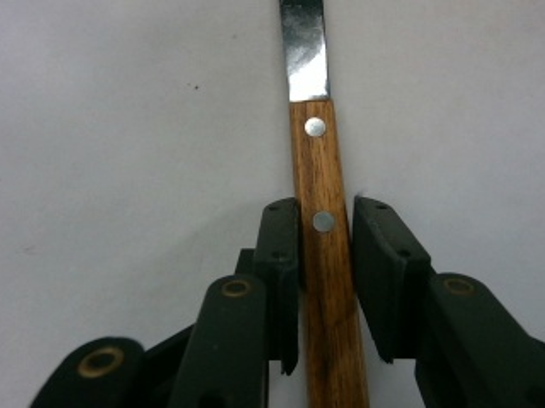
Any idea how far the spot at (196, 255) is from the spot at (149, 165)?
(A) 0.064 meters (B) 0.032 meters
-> B
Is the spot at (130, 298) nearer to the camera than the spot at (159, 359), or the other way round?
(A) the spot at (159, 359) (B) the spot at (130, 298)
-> A
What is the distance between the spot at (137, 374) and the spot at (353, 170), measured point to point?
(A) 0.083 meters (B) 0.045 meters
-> A
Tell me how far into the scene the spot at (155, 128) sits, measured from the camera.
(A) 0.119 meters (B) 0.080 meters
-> A
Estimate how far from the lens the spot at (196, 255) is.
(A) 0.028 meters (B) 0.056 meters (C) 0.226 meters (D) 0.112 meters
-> D
